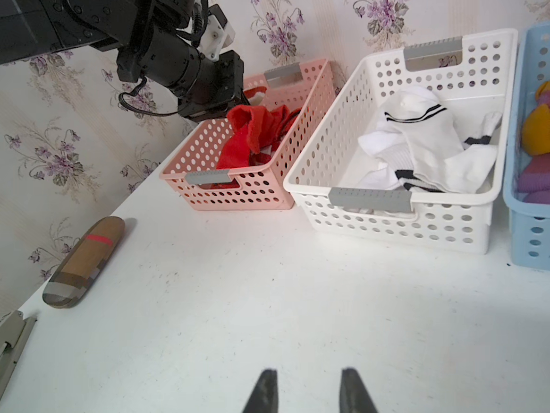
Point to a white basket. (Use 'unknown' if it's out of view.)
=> [401, 228]
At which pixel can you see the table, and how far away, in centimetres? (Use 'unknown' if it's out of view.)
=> [288, 307], 34 centimetres
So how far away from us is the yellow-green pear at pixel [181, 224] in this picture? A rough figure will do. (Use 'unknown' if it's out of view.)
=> unknown
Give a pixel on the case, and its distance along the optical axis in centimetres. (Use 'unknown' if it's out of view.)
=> [84, 262], 53 centimetres
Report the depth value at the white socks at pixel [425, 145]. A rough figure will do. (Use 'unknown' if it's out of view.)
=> 33 centimetres
